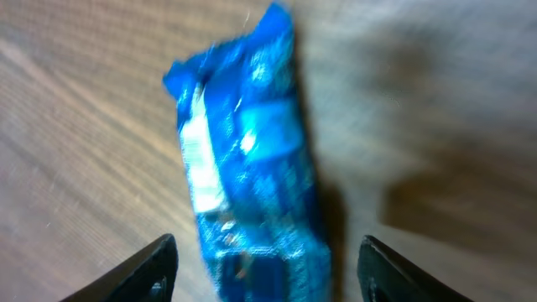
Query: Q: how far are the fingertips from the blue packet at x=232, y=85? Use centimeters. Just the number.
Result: 5.7
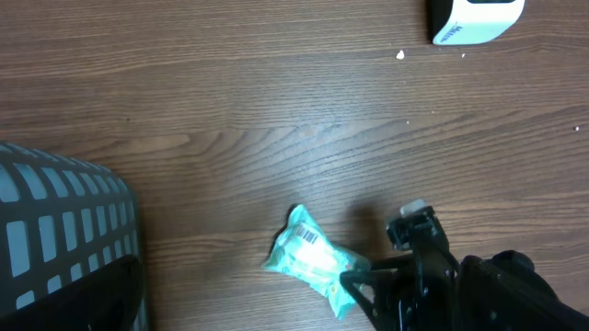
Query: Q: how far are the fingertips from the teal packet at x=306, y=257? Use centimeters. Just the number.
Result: 26.5
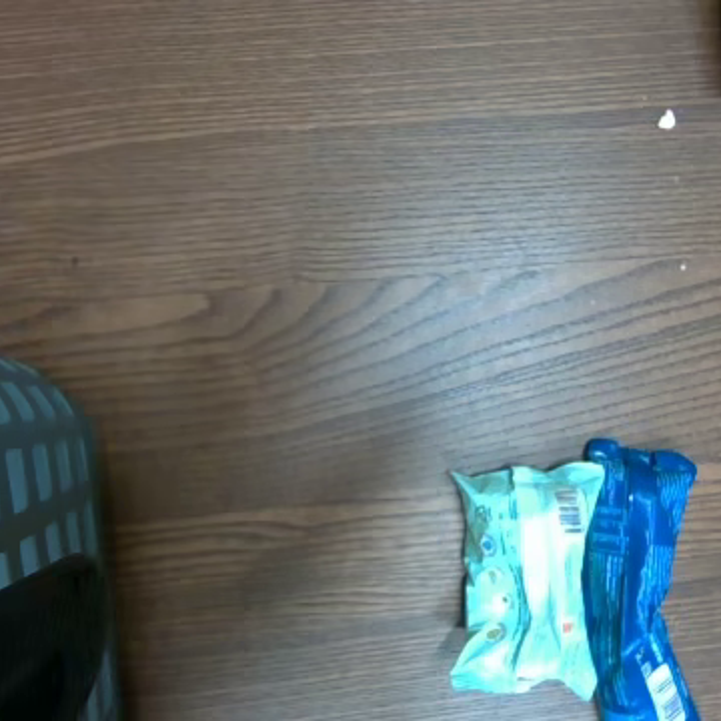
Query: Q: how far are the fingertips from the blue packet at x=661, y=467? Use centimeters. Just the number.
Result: 30.5
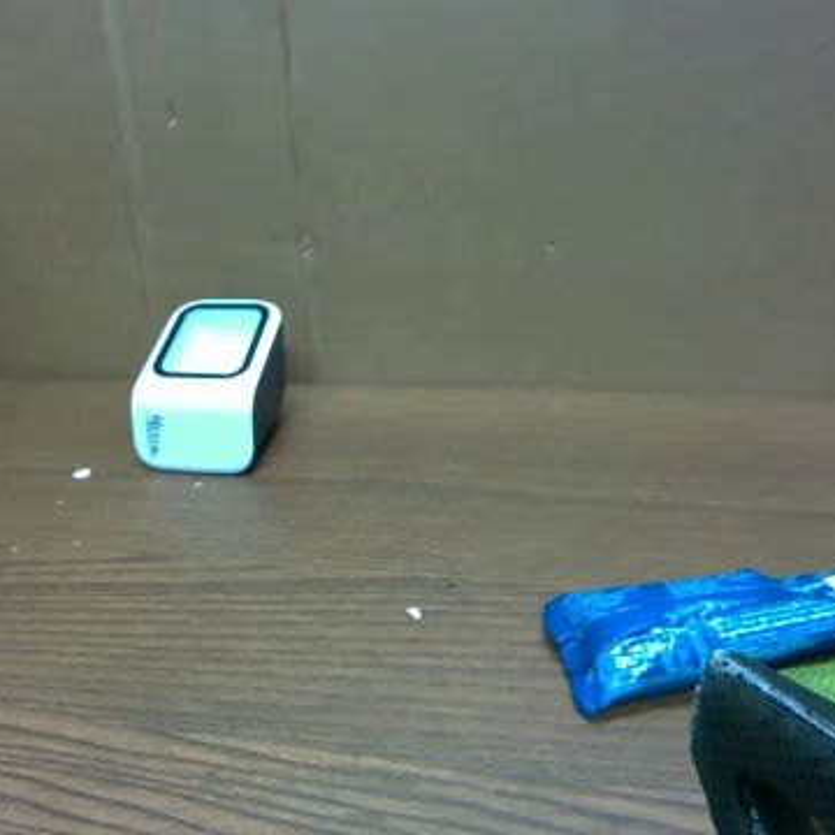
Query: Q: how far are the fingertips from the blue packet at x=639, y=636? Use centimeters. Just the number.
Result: 26.8
